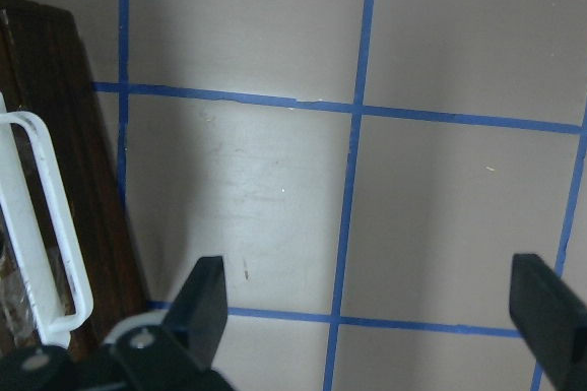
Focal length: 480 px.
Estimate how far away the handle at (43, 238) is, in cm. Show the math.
Real size ≈ 17.0 cm
Opposite edges: (10, 113), (70, 338)
Size in the image = √((70 − 10)² + (338 − 113)²) = 233 px
Distance from the camera = focal length × real size ÷ size in the image = 480 × 17.0 ÷ 233 = 35.0 cm
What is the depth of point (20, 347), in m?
0.321
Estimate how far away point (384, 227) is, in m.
0.507
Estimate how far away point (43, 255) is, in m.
0.346
